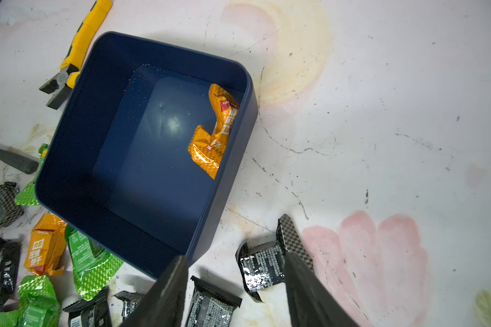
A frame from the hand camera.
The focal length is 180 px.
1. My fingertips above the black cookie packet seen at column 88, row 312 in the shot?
Yes.
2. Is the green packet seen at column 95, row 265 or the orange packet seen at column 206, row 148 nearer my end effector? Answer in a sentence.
Pretty sure it's the orange packet.
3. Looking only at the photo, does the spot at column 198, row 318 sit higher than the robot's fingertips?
No.
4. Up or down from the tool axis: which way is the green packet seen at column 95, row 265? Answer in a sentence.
It's down.
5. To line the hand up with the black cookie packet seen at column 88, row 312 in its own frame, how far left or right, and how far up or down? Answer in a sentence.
Go 164 millimetres left and 147 millimetres down.
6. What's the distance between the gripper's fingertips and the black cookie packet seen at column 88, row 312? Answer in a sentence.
It's 226 millimetres.
